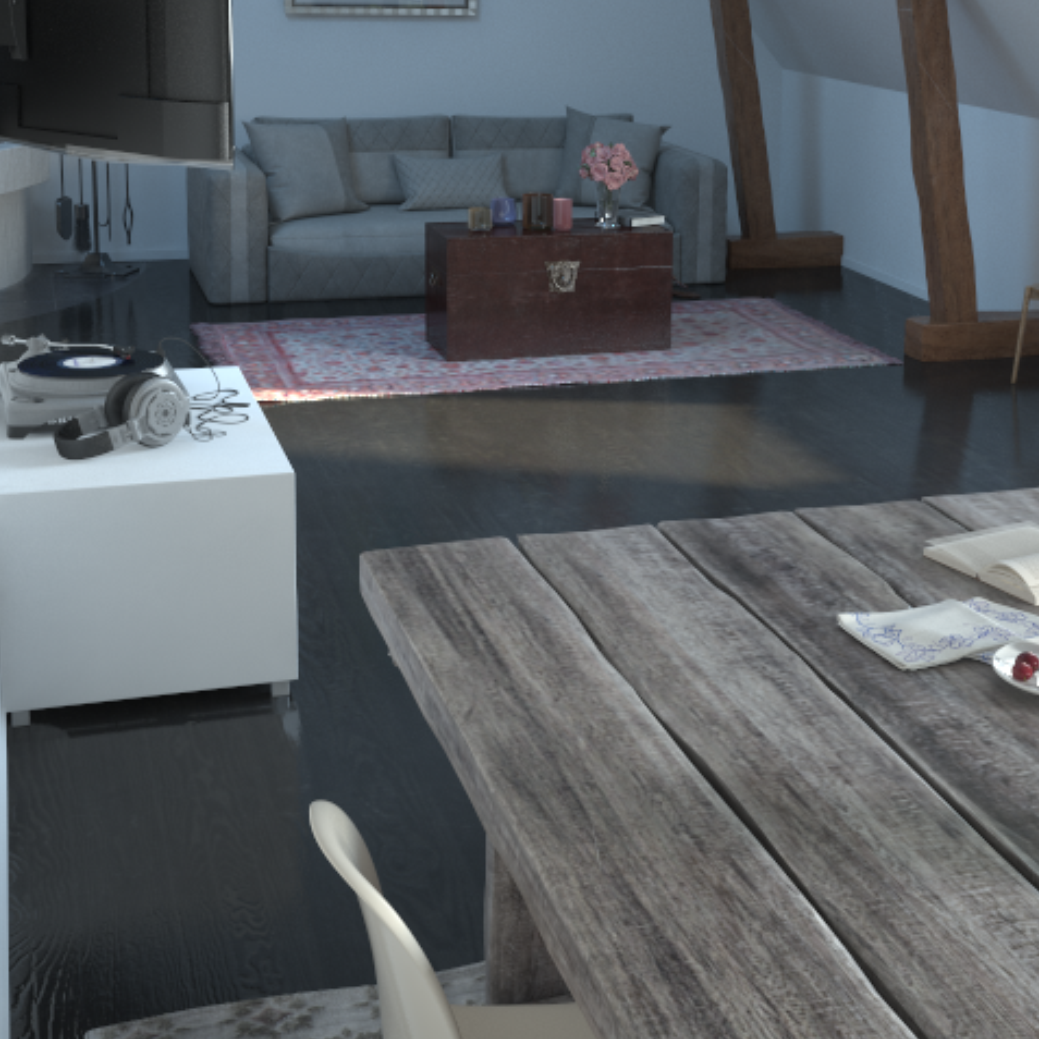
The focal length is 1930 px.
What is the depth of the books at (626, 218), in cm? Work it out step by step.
Endpoints: (595, 218), (665, 218)
Actual size ≈ 28.9 cm
Apparent size = 665 - 595 = 70 px
Distance = focal length * actual size / apparent size = 1930 * 28.9 / 70 = 796.8 cm
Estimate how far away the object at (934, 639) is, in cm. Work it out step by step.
Endpoints: (837, 618), (1008, 631)
Actual size ≈ 22.1 cm
Apparent size = sqrt((1008 - 837)^2 + (631 - 618)^2) = 171 px
Distance = focal length * actual size / apparent size = 1930 * 22.1 / 171 = 249.4 cm
